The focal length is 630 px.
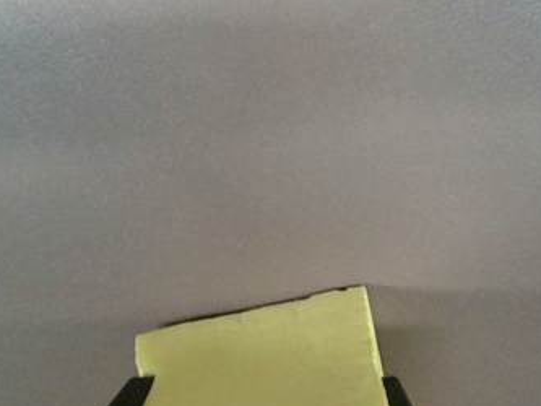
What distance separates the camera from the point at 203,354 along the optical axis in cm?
16.0

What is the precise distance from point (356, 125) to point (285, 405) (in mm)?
70

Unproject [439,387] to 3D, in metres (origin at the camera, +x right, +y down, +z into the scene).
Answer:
(0.049, 0.053, 0.180)

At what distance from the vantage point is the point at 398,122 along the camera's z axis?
6.25 inches

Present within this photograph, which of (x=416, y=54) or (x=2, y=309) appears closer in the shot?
(x=416, y=54)

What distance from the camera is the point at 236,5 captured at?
6.06 inches

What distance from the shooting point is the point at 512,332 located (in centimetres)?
17.3

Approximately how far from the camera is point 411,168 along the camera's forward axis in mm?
162

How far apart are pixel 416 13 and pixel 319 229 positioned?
61 millimetres

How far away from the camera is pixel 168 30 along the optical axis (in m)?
0.16

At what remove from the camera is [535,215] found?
162 mm

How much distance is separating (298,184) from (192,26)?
0.05 meters

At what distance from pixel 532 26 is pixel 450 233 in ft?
0.18

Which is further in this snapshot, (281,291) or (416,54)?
(281,291)

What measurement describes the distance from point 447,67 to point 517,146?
0.091 feet

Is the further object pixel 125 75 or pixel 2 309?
pixel 2 309

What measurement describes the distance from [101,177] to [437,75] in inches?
3.62

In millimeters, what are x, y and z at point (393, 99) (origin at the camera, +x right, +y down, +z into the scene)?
(31, -26, 157)

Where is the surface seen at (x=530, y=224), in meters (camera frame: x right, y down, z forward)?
(0.069, 0.006, 0.163)

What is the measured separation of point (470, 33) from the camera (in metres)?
0.15

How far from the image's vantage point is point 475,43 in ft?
0.49
